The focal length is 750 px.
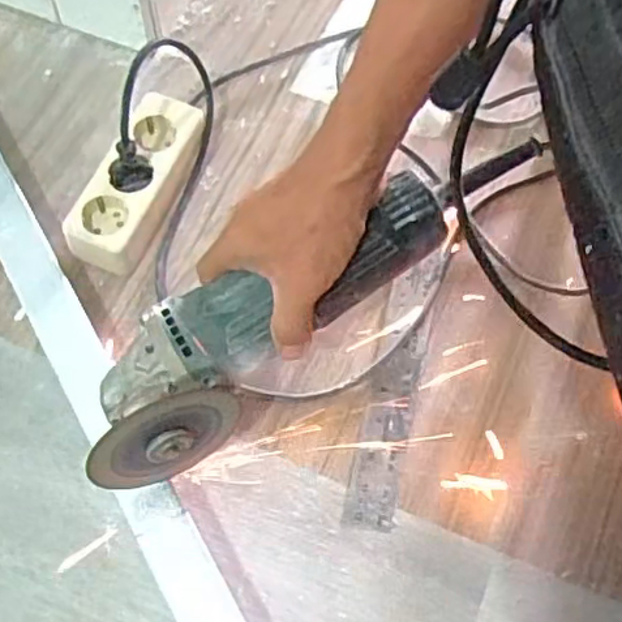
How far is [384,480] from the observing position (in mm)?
536

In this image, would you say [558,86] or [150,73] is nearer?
[558,86]

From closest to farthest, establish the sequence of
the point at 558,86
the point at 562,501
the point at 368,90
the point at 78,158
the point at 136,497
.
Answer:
the point at 558,86 < the point at 368,90 < the point at 136,497 < the point at 562,501 < the point at 78,158

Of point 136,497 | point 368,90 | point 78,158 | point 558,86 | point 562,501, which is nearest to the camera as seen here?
point 558,86

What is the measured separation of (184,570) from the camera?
46.6 cm

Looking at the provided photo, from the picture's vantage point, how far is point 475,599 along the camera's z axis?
50.4cm

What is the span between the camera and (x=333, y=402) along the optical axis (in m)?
0.561

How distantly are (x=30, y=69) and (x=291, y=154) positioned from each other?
0.253 meters

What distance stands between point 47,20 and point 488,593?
2.064ft

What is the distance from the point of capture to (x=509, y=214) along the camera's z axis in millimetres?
642

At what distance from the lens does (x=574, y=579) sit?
20.13 inches

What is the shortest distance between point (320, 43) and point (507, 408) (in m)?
0.386

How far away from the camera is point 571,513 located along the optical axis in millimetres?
534

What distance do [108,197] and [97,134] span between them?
3.65 inches

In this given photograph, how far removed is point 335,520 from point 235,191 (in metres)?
0.292

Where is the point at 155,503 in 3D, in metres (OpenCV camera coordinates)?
(-0.103, 0.128, 0.483)

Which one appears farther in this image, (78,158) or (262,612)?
(78,158)

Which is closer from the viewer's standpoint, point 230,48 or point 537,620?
point 537,620

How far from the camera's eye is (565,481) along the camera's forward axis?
1.786ft

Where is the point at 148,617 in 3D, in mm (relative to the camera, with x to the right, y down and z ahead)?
(-111, 208, 487)

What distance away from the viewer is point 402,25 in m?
0.368

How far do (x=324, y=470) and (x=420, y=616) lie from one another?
0.393ft

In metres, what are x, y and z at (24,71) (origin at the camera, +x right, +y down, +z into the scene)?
(-0.263, -0.218, 0.694)
